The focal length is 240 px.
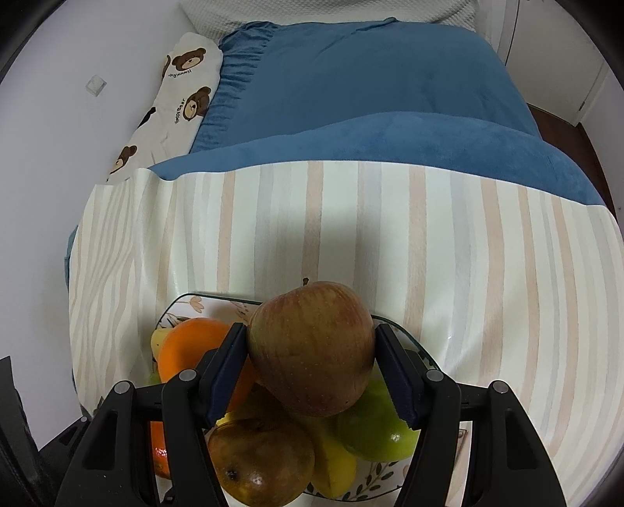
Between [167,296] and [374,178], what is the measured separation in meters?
0.223

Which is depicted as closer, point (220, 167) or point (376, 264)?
point (376, 264)

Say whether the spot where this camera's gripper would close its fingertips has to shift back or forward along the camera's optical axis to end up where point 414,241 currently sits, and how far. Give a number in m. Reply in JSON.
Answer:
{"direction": "forward", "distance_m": 0.028}

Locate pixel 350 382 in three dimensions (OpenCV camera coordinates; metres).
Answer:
(0.017, 0.049, 0.090)

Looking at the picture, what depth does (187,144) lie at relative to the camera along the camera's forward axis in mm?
693

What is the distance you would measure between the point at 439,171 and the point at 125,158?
1023 mm

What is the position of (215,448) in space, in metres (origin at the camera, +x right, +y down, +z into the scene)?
(-0.052, 0.099, 0.095)

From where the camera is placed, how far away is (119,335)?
0.217 meters

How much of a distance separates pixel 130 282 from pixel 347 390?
0.883 feet

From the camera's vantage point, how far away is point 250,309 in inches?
7.08

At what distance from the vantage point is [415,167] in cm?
16.2

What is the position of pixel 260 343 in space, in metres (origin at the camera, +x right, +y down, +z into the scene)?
(-0.021, 0.033, 0.096)

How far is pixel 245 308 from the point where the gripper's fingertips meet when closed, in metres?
0.073

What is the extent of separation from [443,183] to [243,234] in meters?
0.165

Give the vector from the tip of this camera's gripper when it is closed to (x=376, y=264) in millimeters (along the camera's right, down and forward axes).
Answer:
(45, -37, 34)

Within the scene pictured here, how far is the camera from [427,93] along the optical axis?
512 mm

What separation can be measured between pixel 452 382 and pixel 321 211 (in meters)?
0.145

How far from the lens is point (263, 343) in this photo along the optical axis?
0.095 metres

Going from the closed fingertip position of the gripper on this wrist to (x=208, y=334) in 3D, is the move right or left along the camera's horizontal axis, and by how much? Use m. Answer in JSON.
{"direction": "left", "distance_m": 0.060}

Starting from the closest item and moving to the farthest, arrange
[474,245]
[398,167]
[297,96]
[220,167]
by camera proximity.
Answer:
[474,245], [398,167], [220,167], [297,96]

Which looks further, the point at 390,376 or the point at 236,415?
the point at 236,415

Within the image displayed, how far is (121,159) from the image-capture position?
661 mm

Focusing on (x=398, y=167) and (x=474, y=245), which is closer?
(x=474, y=245)

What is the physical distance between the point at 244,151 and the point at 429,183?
16.5cm

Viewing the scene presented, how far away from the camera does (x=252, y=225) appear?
19.2 centimetres

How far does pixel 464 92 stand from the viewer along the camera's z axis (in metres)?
0.475

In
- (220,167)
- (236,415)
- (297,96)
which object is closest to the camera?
(236,415)
